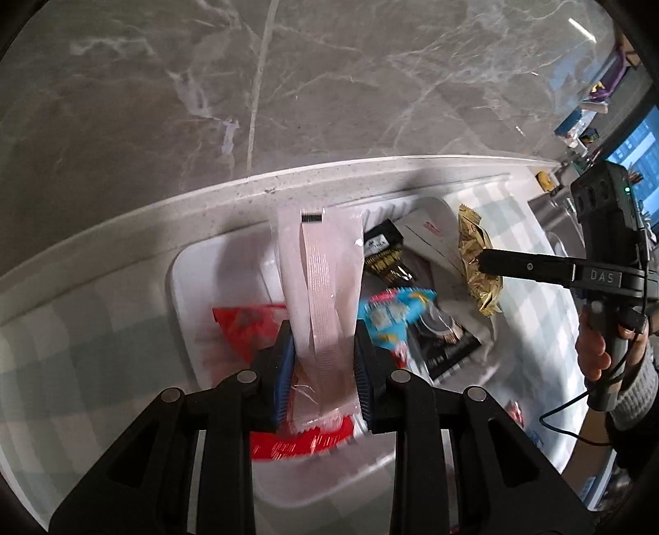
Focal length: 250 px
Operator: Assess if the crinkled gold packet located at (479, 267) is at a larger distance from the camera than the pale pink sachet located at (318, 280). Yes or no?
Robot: yes
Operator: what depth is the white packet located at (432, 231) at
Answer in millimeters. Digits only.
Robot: 256
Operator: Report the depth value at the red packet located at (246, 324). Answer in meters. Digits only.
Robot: 0.16
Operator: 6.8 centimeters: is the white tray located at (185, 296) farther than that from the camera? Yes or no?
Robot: yes
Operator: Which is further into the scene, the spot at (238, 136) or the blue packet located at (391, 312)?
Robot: blue packet located at (391, 312)
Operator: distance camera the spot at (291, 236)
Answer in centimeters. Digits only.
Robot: 10
